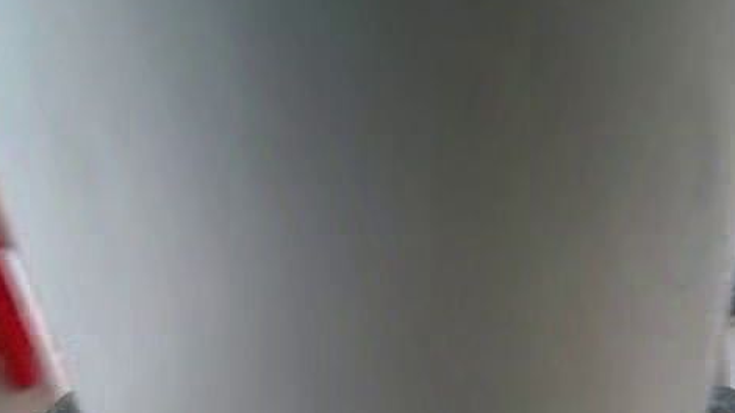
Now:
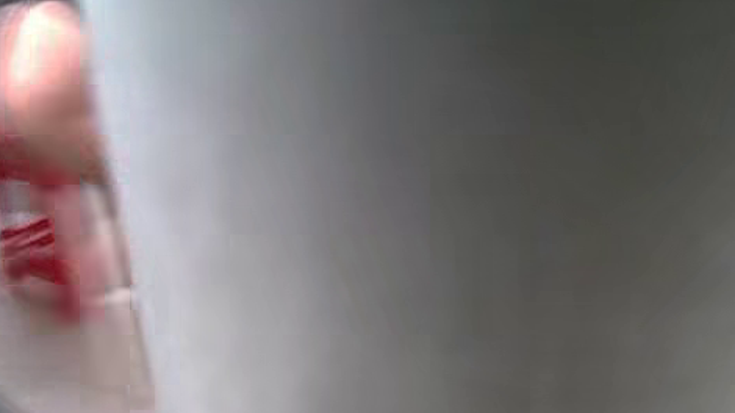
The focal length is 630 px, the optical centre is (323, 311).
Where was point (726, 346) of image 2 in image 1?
out of view
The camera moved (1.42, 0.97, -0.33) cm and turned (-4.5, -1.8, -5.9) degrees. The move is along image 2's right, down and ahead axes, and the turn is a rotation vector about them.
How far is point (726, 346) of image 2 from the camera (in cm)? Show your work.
In image 1: out of view, so can't triangulate
Depth by eye ≈ 4.6 cm
